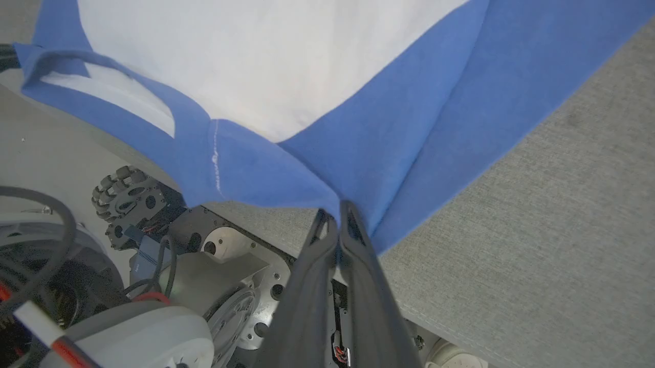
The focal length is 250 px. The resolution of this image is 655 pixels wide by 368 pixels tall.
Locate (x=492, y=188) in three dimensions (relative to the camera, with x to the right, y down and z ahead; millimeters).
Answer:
(80, 2, 122)

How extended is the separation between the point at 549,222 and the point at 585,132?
0.044 m

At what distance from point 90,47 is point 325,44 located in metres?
0.183

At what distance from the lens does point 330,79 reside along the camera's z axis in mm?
135

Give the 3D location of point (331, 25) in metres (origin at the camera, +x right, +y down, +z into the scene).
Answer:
(0.002, -0.083, 0.131)

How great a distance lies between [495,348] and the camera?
0.410ft

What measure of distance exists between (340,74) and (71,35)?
0.212 m

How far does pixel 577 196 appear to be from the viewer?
112 millimetres

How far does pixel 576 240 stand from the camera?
11.2cm

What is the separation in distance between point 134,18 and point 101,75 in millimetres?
47

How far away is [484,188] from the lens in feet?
0.404

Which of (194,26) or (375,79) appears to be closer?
(375,79)

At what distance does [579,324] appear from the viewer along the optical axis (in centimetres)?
11.3

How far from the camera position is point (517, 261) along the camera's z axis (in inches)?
4.72

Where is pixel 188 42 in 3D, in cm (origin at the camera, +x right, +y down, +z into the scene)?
(-9.2, -9.3, 16.3)

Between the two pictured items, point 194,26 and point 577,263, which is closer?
point 577,263

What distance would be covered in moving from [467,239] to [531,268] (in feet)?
0.100

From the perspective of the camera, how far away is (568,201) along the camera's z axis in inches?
4.45

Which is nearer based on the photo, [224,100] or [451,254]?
[451,254]

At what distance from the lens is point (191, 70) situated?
0.540ft
